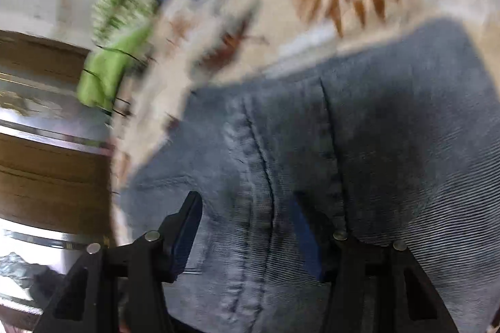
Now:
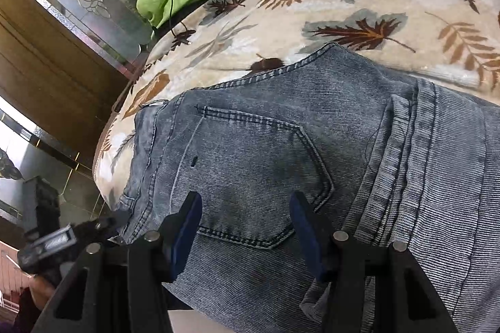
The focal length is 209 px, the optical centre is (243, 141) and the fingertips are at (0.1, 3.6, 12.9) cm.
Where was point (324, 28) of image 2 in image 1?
[202, 61]
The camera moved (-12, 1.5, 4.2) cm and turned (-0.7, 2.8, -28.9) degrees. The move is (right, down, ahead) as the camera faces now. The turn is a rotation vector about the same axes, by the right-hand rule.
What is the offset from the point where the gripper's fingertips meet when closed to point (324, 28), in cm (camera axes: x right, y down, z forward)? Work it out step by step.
In image 1: (202, 61)
Lens distortion: too large to triangulate
Estimated depth: about 23.9 cm
Right of the camera: about 11.0 cm
Down from the camera: about -15.4 cm
Offset = (right, down, depth) - fingertips = (11.0, -15.4, 23.9) - (0.1, 3.6, 12.9) = (10.9, -19.0, 11.0) cm
Between the fingers? no
